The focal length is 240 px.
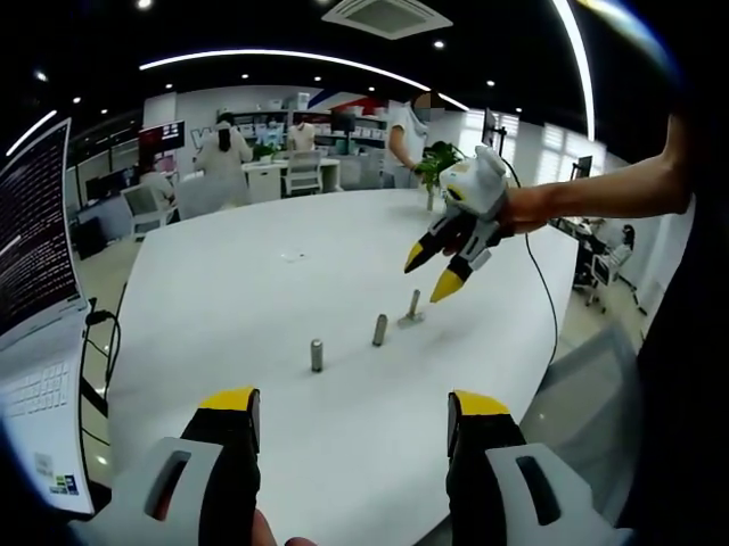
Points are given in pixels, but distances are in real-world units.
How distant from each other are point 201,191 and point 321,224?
0.748m

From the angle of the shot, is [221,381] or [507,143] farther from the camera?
[507,143]

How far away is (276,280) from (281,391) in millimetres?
273

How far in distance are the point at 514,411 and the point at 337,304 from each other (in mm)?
358

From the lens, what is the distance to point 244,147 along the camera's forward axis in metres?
2.000

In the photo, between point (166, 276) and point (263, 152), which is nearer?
point (166, 276)

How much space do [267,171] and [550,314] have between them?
3.042m

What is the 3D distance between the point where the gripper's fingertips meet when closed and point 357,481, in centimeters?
17.1

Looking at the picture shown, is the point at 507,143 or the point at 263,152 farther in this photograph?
the point at 507,143

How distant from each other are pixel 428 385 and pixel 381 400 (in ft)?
0.244

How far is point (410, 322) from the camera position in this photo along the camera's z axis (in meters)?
0.419

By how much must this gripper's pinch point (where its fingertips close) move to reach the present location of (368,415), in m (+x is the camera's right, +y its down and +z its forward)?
(0.009, 0.104, 0.151)

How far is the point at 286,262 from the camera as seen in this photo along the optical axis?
570 millimetres

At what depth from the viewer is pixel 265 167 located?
256.1cm

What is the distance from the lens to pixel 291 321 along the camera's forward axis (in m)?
0.399

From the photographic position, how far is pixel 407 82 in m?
4.030

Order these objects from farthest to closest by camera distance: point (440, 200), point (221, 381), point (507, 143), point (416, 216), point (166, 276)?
1. point (507, 143)
2. point (440, 200)
3. point (416, 216)
4. point (166, 276)
5. point (221, 381)

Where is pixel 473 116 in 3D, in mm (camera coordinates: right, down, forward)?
(2893, -4225, 4459)

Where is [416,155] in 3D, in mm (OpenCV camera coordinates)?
(416, -926, 1516)

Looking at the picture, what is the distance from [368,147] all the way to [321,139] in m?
1.130

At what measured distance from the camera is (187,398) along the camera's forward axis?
9.49 inches

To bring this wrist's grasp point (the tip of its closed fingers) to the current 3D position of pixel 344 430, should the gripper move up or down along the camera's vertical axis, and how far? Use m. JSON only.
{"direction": "down", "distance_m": 0.115}

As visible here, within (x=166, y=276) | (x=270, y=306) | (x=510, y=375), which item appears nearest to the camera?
(x=510, y=375)

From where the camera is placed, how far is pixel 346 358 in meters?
0.342

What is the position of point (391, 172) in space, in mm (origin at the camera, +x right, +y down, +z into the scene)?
(238, -808, 1594)

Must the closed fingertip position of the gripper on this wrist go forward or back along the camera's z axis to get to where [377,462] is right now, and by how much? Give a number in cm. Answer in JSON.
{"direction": "forward", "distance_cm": 9.9}

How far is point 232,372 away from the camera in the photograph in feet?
0.970
